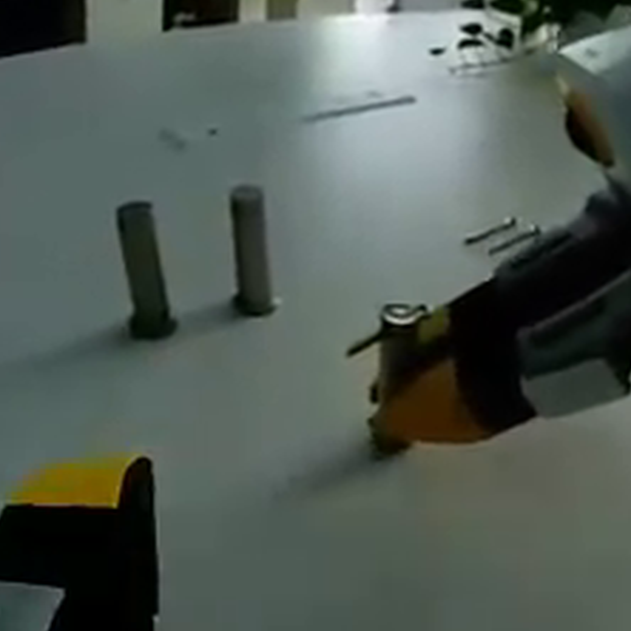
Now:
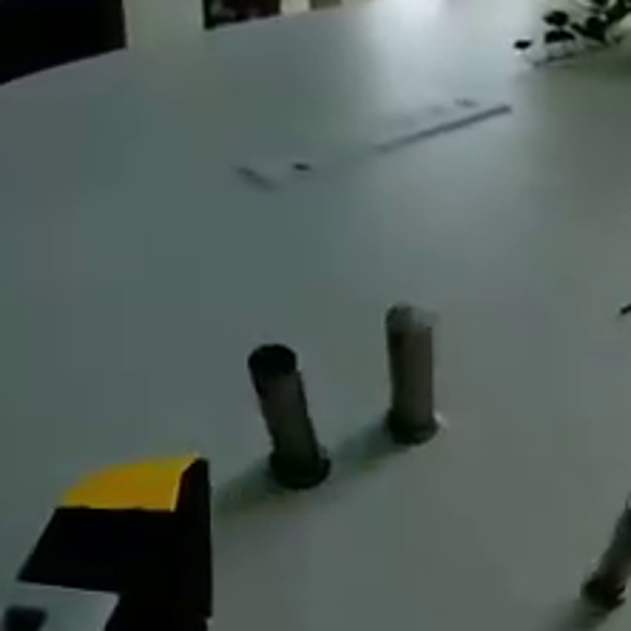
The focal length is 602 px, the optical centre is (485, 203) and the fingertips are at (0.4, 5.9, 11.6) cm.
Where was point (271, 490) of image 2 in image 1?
[127, 347]
